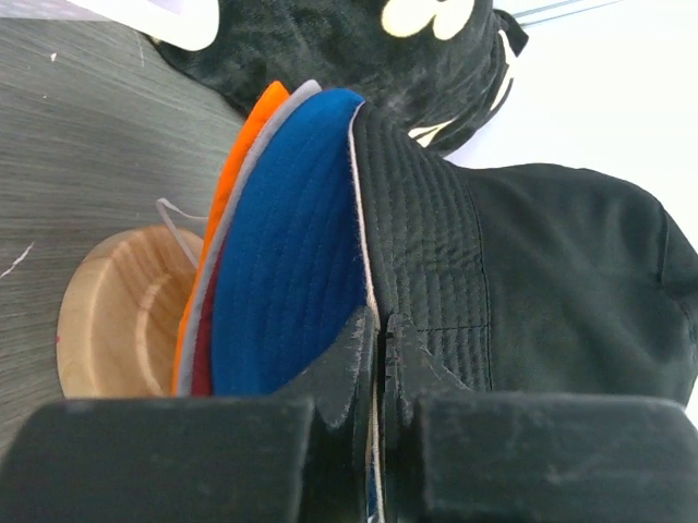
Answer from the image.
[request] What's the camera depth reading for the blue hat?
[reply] 17.9 centimetres.
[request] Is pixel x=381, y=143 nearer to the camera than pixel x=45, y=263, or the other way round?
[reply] Pixel x=381, y=143.
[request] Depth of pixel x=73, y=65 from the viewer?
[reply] 29.4 centimetres.
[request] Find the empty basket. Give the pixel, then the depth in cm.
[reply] Not found.
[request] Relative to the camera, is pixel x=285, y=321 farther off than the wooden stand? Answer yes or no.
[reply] No.
